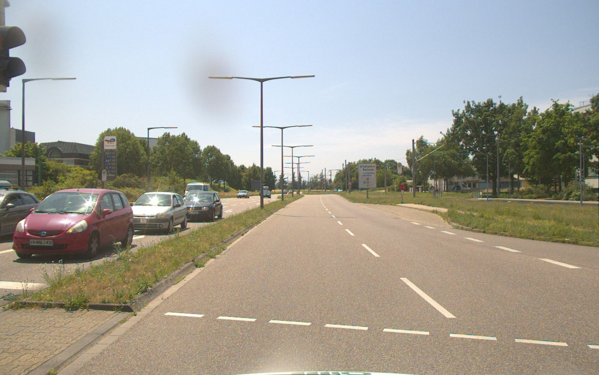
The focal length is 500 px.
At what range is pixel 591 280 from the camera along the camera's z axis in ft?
29.8

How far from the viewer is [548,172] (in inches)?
2287

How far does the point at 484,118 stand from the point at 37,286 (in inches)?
2694

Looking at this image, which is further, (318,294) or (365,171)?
(365,171)

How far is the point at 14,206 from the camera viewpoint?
15065 mm

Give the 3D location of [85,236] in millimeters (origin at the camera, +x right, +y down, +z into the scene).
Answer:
(-4766, 1083, 10995)

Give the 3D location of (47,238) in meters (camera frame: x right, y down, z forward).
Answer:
(-5.47, 1.09, 10.72)

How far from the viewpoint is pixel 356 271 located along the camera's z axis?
963cm

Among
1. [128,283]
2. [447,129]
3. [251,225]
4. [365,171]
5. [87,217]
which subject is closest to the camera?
[128,283]

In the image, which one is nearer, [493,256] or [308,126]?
[493,256]

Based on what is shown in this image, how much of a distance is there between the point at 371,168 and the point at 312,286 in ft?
197

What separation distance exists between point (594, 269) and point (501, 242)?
18.5ft

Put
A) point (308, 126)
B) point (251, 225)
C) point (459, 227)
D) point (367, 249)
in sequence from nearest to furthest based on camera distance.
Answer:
point (367, 249), point (251, 225), point (459, 227), point (308, 126)

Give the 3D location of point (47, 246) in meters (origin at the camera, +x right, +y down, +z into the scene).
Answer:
(-5.51, 1.26, 10.79)

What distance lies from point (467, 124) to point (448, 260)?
6270 cm

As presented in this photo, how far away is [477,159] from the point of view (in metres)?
72.5

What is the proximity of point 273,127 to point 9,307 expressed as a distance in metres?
55.6

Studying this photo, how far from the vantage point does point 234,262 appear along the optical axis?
10.9 m

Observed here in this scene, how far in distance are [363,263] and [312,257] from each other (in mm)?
1413

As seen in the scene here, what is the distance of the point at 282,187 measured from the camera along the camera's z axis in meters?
61.2

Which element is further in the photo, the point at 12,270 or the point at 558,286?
the point at 12,270

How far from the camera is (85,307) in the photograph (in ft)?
20.9

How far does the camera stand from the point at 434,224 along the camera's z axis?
25347 mm
